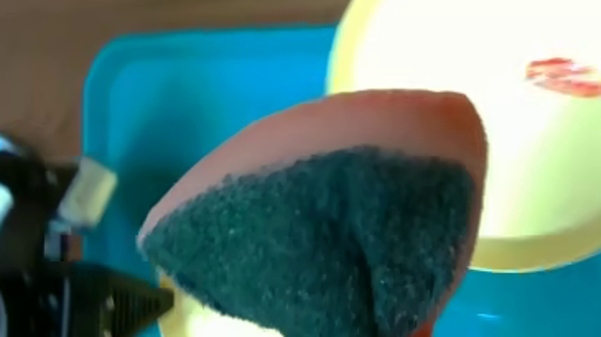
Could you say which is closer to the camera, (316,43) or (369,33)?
(369,33)

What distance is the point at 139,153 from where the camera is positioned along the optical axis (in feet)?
1.435

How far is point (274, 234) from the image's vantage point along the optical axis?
7.6 centimetres

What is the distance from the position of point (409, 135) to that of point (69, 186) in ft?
0.953

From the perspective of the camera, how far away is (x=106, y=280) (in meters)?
0.325

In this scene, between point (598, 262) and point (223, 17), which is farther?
point (223, 17)

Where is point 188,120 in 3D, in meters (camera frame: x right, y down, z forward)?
(-0.082, -0.036, 0.410)

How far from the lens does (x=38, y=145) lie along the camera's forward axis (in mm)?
504

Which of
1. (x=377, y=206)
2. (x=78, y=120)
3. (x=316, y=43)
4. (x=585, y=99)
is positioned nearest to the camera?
(x=377, y=206)

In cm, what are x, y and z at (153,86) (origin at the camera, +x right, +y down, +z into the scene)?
(-11.2, -6.4, 42.5)

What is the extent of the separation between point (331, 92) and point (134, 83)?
19.5 centimetres

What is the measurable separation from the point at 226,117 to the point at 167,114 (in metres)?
0.056

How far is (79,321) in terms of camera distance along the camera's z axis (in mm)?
300

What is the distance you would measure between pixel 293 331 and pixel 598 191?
0.772ft

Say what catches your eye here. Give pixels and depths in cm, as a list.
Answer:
- sponge (328, 229): 7.5 cm

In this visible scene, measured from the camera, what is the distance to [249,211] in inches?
3.06

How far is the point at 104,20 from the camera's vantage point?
45.2 cm

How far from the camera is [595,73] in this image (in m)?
0.251
